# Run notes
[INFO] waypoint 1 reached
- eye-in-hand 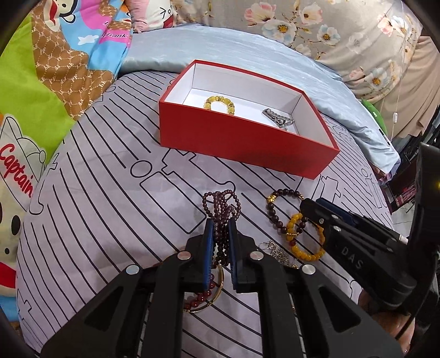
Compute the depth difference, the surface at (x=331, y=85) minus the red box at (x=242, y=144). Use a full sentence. With the red box at (x=242, y=144) set to zero depth, the surface at (x=331, y=85) sits at 45.3 cm.
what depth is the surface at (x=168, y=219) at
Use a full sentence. The picture puts the surface at (x=168, y=219) at a depth of 15.5 cm.
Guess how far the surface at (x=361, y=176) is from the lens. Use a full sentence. The surface at (x=361, y=176) appears at a camera distance of 27.7 cm.
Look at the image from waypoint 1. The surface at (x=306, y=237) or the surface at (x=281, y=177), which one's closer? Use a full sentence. Of the surface at (x=281, y=177) and the surface at (x=306, y=237), the lower depth value goes to the surface at (x=306, y=237).
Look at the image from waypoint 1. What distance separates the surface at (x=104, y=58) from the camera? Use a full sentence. The camera is separated from the surface at (x=104, y=58) by 25.7 cm.
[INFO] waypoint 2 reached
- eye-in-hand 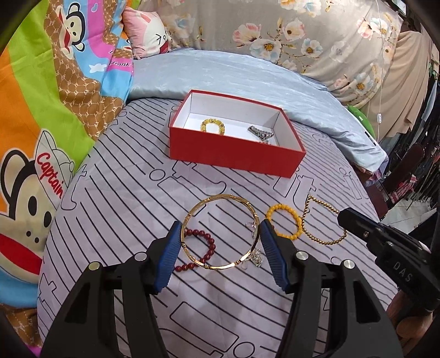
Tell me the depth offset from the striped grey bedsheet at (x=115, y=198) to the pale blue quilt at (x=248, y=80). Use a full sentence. From the camera, the pale blue quilt at (x=248, y=80) is more distant than the striped grey bedsheet at (x=115, y=198) by 39.4 cm.
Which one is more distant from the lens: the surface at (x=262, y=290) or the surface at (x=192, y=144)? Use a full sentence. Of the surface at (x=262, y=290) and the surface at (x=192, y=144), the more distant from the viewpoint is the surface at (x=192, y=144).
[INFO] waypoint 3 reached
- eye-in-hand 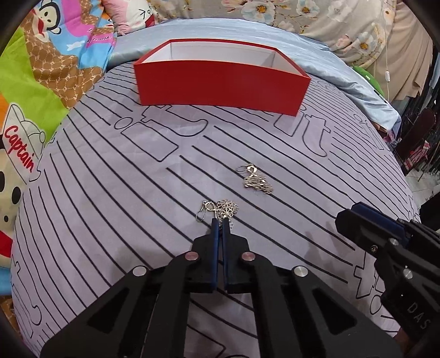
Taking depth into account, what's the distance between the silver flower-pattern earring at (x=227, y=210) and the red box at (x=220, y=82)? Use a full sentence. The actual distance between the silver flower-pattern earring at (x=227, y=210) and the red box at (x=220, y=82) is close to 15.0 cm.
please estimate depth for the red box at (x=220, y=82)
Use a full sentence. The range from the camera to the red box at (x=220, y=82) is 18.2 cm.
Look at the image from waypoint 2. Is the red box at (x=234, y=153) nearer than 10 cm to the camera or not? no
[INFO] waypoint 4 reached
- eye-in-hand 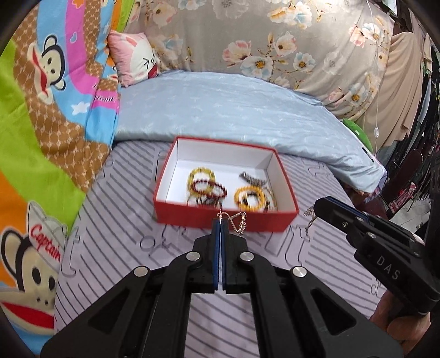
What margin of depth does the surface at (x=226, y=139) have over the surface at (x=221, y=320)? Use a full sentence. With the surface at (x=221, y=320) set to zero depth, the surface at (x=226, y=139) sits at 26.9 cm.
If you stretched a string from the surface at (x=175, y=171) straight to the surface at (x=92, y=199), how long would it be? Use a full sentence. Taking depth into account, the surface at (x=175, y=171) and the surface at (x=92, y=199) are 19.5 cm apart.
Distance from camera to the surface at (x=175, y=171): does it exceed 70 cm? no
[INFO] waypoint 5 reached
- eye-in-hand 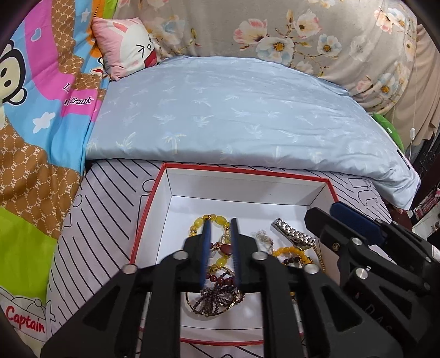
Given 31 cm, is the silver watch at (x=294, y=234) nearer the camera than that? yes
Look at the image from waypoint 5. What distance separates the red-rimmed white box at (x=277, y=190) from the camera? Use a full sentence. The distance between the lens and the red-rimmed white box at (x=277, y=190) is 22.4 cm.
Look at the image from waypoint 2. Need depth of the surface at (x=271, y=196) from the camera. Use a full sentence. From where the picture was taken, the surface at (x=271, y=196) is about 27.0 cm away.
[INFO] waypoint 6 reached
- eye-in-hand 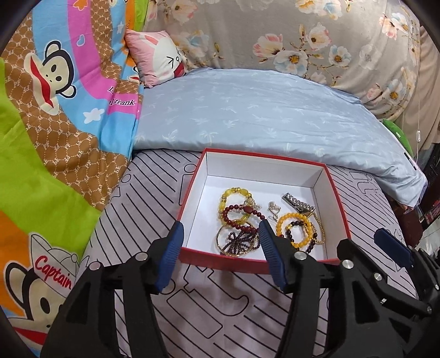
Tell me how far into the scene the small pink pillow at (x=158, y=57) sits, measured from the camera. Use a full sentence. The distance from the camera to the small pink pillow at (x=158, y=57) comes out to 63.2 cm.
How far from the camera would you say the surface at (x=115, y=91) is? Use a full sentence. Relative to the camera, the surface at (x=115, y=91) sits at a depth of 44.2 cm.
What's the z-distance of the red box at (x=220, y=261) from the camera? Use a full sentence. Seen from the camera, the red box at (x=220, y=261) lies at a depth of 17.4 cm.
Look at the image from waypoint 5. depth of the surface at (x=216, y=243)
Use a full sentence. The depth of the surface at (x=216, y=243) is 19.2 cm.
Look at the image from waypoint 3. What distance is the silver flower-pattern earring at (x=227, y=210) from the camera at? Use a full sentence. Looking through the camera, the silver flower-pattern earring at (x=227, y=210) is about 13.7 cm away.
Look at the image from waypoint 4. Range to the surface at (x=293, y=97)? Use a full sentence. The surface at (x=293, y=97) sits 99.9 cm from the camera.
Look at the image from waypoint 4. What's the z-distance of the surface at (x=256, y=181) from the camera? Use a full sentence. The z-distance from the camera to the surface at (x=256, y=181) is 35.9 cm.
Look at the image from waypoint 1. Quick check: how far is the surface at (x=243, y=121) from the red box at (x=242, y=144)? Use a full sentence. As the crow flies, the surface at (x=243, y=121) to the red box at (x=242, y=144) is 3.3 cm.
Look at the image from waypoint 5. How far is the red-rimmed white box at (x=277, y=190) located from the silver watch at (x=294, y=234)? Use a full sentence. The actual distance between the red-rimmed white box at (x=277, y=190) and the silver watch at (x=294, y=234) is close to 6.5 cm.
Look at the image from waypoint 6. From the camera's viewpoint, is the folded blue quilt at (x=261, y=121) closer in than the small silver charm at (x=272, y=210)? no
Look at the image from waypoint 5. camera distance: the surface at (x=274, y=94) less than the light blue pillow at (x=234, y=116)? no
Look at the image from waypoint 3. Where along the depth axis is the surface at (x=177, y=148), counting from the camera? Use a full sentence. The picture puts the surface at (x=177, y=148) at a depth of 16.7 cm.
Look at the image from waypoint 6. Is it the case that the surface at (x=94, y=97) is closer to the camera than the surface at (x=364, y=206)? no
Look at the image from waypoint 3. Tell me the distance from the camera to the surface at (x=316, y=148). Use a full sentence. Measured from the camera, the surface at (x=316, y=148) is 18.8 cm away.
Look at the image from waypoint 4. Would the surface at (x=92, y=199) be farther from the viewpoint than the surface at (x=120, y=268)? yes
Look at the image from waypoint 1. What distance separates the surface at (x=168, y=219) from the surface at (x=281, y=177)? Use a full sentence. The real-world distance between the surface at (x=168, y=219) and the surface at (x=281, y=177) is approximately 15.2 cm.
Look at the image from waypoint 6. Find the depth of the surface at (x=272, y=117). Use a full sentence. The camera sees the surface at (x=272, y=117) at a depth of 46.1 cm.
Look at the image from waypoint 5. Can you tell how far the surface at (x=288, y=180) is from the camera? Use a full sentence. The depth at the surface at (x=288, y=180) is 20.9 cm.
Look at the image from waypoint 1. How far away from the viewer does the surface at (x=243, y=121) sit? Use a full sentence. From the lens, the surface at (x=243, y=121) is about 16.3 cm away.
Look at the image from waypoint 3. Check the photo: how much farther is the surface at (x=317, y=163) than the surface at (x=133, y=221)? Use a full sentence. The camera's distance to the surface at (x=317, y=163) is greater than its distance to the surface at (x=133, y=221) by 5.2 cm.
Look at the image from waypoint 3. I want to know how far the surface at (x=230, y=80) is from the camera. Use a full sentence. The surface at (x=230, y=80) lies at roughly 17.8 cm from the camera.
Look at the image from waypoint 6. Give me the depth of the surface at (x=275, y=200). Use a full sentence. The surface at (x=275, y=200) appears at a camera distance of 29.2 cm.
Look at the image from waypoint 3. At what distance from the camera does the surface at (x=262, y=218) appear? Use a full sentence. The distance from the camera to the surface at (x=262, y=218) is 13.5 cm.
